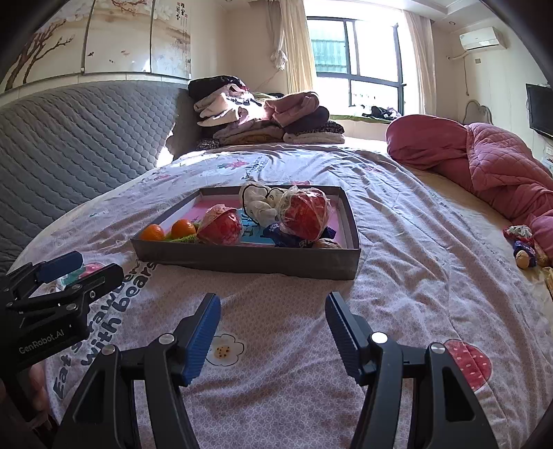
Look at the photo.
* **Distance (point 137,218, the shallow grey box at 249,261) (millimetres):** 312
* **point 401,317 distance from viewpoint (millimetres):** 155
* **distance from camera to the shallow grey box at 249,261 (millimetres):** 226
* **camera-to-point 234,65 distance (millimetres):** 2124
* **point 366,84 range from camera (millimetres):** 2504
* **farther of point 157,242 and point 137,218:** point 137,218
* **depth at point 284,93 (millimetres):** 2278
